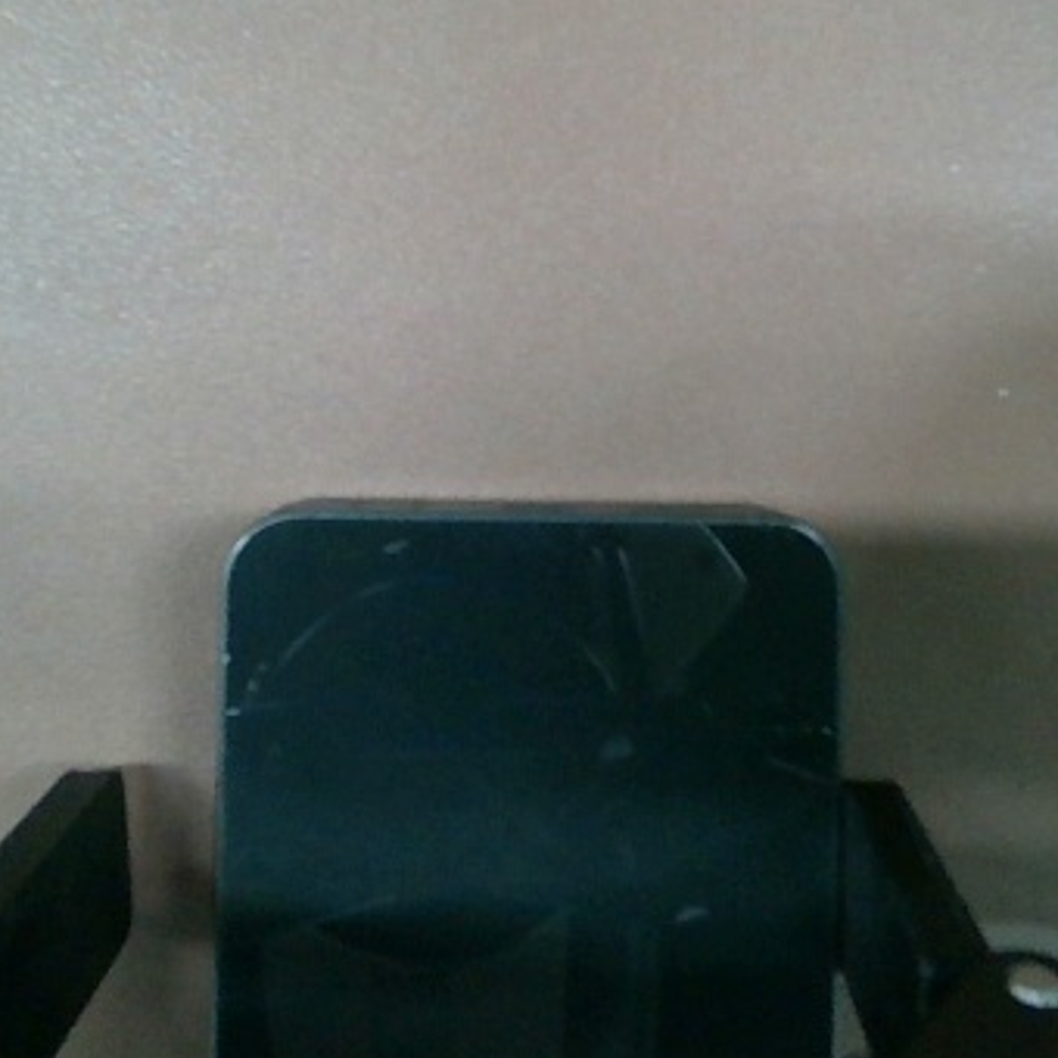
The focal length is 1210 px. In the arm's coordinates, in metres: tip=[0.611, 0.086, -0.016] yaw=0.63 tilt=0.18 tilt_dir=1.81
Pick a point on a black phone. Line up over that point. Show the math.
Black phone: at (530, 776)
Spot straight below the gripper: (491, 810)
Error right in the picture: about 0.004 m
Error up in the picture: about 0.013 m
Picture right, in the arm's axes = (cos(yaw), sin(yaw)) = (cos(0.63), sin(0.63)) = (0.808, 0.589)
Picture up, in the arm's axes = (-sin(yaw), cos(yaw)) = (-0.589, 0.808)
Move = error right * picture right + error up * picture up = 0.004 * (0.808, 0.589) + 0.013 * (-0.589, 0.808) = (-0.004, 0.013) m
New position = tip + move = (0.611, 0.086) + (-0.004, 0.013) = (0.607, 0.099) m
Distance to move = sqrt((-0.004)^2 + 0.013^2) = 0.014 m
Lined up already (within 0.02 m)? 0.014 < 0.02, so yes
